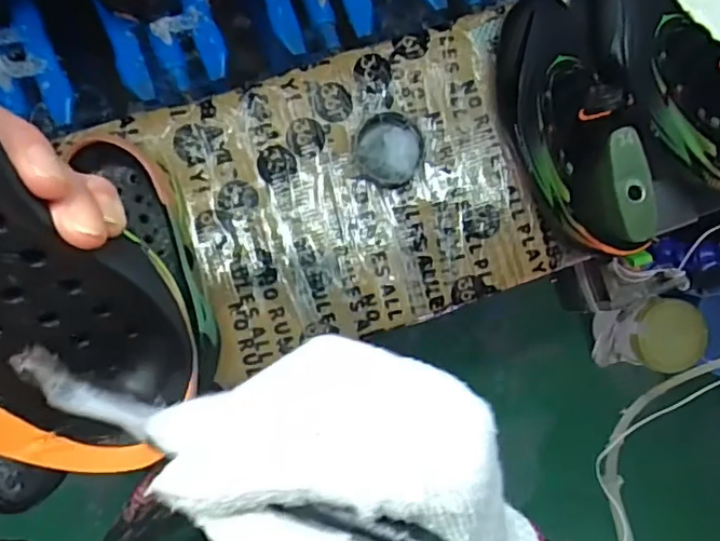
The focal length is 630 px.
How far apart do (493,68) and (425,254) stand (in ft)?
0.58

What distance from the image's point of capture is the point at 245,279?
0.56 meters

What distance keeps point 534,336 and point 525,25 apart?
86.0 centimetres

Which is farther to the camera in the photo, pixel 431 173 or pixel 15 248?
pixel 431 173

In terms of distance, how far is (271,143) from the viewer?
1.848 ft

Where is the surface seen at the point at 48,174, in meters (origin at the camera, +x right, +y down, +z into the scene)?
(-0.088, -0.027, 0.191)

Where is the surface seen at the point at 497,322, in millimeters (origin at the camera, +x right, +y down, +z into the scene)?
(290, 109, 1295)

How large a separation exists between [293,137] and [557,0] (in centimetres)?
27.6

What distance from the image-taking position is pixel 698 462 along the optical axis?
4.653 feet

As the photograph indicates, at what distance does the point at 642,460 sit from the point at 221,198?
143.7cm

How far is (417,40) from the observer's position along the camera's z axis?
572mm

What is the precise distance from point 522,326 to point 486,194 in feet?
2.57

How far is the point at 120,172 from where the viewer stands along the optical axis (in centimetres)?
53.7

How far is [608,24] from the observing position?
0.55 metres

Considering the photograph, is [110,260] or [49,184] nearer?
[49,184]

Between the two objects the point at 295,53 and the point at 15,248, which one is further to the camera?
the point at 295,53

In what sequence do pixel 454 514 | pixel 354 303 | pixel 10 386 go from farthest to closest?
pixel 354 303 > pixel 10 386 > pixel 454 514

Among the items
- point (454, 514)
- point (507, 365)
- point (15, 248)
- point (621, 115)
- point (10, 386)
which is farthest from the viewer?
point (507, 365)

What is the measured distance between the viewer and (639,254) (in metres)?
0.48

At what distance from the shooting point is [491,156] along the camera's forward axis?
1.884ft

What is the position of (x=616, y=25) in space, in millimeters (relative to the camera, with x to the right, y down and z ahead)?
(227, -216, 549)

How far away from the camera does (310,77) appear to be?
56.4 centimetres

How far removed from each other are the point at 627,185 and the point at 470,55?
0.20m
